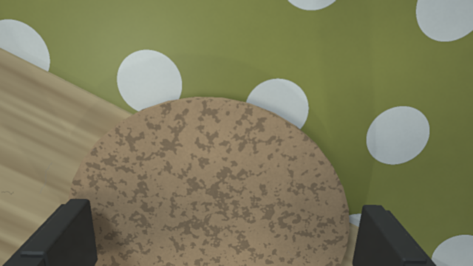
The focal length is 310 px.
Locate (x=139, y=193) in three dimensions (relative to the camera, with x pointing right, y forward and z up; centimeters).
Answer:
(-3.3, 10.7, -2.1)

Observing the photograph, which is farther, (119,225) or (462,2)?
(119,225)

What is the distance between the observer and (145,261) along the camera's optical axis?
0.382 feet

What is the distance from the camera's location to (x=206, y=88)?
0.10m

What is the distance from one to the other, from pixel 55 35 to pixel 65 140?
0.03 meters

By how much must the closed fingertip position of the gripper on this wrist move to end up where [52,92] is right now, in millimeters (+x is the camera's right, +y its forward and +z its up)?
(-55, -9, 47)

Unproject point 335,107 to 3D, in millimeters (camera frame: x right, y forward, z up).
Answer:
(32, 101, 8)

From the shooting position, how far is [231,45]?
0.313 feet

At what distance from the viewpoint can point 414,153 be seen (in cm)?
10.6

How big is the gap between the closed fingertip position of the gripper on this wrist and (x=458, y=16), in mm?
98

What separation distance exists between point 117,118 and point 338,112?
7.2 centimetres

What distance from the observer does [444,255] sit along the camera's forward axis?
120mm

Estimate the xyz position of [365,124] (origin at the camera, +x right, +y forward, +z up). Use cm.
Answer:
(4.3, 10.3, 0.3)

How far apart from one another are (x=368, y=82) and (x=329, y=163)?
0.092 feet

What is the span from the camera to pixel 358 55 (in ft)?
0.32

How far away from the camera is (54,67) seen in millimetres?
98

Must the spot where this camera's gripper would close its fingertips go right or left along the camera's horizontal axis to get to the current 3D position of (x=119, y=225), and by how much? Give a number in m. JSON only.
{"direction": "left", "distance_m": 0.038}

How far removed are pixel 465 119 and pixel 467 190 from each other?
0.03 m

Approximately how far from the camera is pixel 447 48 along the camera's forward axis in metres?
0.10

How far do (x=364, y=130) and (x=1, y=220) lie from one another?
0.13 metres

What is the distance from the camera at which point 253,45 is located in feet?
0.31
